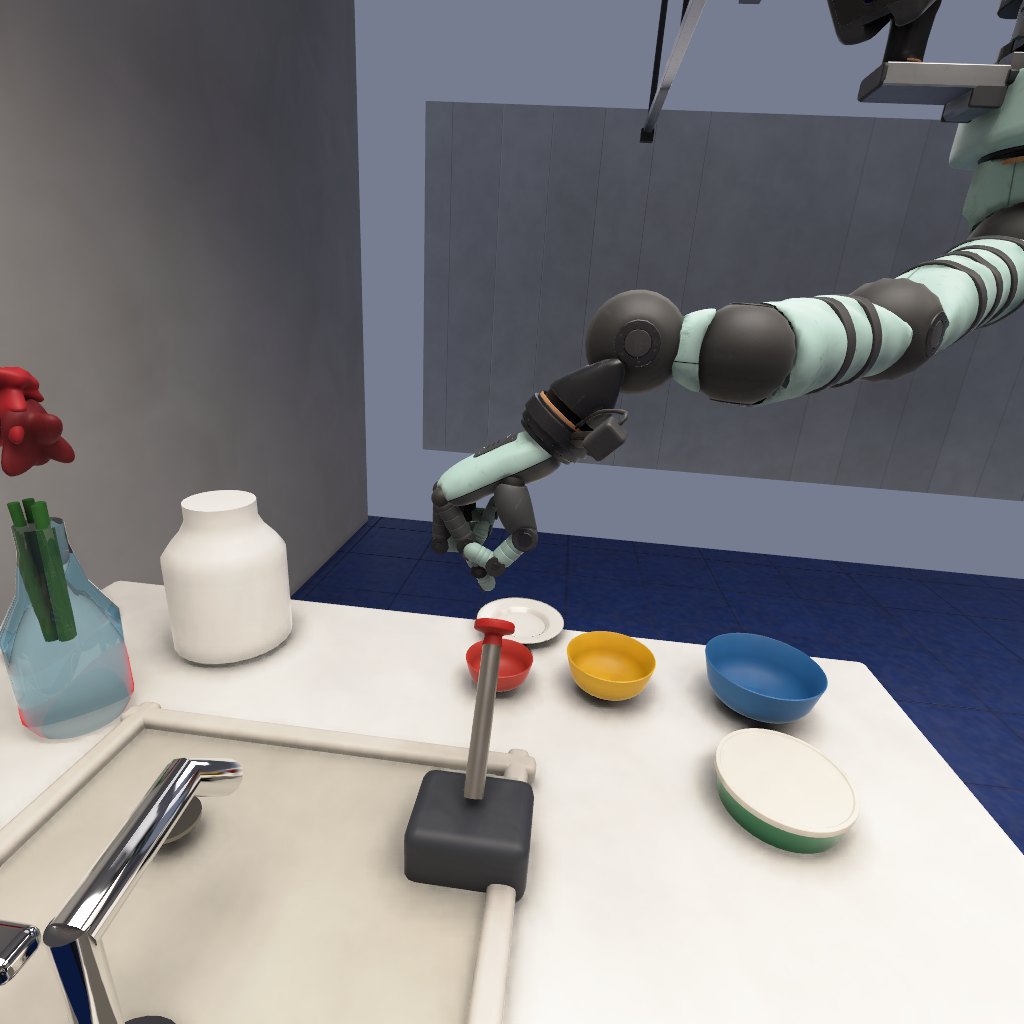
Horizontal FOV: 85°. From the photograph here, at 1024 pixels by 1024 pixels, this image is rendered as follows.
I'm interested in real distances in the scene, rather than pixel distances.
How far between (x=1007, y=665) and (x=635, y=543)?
200.6 cm

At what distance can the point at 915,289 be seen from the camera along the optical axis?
513 millimetres

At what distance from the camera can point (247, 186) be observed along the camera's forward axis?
2186mm

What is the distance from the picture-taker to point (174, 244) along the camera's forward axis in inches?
71.79

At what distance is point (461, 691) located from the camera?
899 mm

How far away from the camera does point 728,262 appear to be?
16.879 ft

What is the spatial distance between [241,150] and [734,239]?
14.399 feet

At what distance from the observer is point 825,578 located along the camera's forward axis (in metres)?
3.52

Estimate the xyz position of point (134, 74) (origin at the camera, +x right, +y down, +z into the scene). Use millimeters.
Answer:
(-1084, -1256, 1603)

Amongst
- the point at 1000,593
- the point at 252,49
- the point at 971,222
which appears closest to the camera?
the point at 971,222

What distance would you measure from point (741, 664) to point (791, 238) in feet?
17.49

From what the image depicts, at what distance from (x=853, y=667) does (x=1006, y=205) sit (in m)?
0.75

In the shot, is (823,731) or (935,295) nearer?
(935,295)

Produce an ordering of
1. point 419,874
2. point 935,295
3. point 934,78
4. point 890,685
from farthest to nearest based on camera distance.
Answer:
point 890,685 → point 934,78 → point 419,874 → point 935,295

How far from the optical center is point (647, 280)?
526.6 cm

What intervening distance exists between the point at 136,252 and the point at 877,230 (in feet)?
18.74

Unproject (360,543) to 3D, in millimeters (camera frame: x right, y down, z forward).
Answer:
(-972, 202, 3582)

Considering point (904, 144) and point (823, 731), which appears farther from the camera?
point (904, 144)

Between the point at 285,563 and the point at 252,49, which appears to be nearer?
the point at 285,563

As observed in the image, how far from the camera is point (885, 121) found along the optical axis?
15.345 ft

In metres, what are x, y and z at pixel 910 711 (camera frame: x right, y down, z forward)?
(1.655, 0.828, 2.317)

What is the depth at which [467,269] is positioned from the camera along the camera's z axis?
5400 mm

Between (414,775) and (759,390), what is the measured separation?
1.975 ft
